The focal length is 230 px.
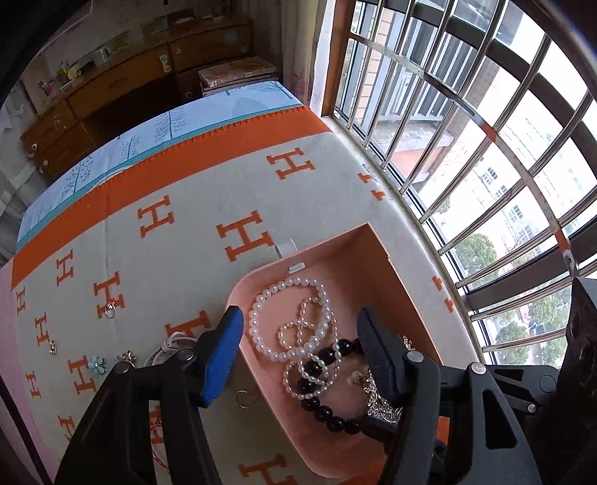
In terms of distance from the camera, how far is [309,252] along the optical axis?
0.172 metres

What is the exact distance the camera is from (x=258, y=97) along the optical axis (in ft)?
1.091

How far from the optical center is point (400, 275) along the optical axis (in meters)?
0.216

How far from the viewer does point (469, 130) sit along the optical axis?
1.185 ft

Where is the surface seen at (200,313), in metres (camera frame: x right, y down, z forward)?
(-0.088, 0.054, 0.191)

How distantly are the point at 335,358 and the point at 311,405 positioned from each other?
0.044m

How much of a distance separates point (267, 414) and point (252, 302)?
10.1 cm

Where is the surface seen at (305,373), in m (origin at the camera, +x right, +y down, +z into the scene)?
(0.007, 0.094, 0.162)

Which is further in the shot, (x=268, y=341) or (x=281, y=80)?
(x=281, y=80)

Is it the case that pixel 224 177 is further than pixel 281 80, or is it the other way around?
pixel 281 80

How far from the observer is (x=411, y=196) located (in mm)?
671

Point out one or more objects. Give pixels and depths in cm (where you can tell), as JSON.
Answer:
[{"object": "black bead bracelet", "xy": [320, 406]}, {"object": "thinner pearl strand", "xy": [298, 332]}, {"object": "white cord", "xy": [171, 343]}, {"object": "white pearl bracelet", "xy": [261, 316]}, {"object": "ring", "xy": [110, 304]}, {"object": "pink tray", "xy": [376, 257], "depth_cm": 18.3}]

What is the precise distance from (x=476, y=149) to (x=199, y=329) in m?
0.605

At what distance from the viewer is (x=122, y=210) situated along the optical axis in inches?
8.98

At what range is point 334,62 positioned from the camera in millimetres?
610

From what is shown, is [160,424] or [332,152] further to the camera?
[332,152]

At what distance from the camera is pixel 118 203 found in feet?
0.763

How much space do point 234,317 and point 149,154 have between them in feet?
1.011
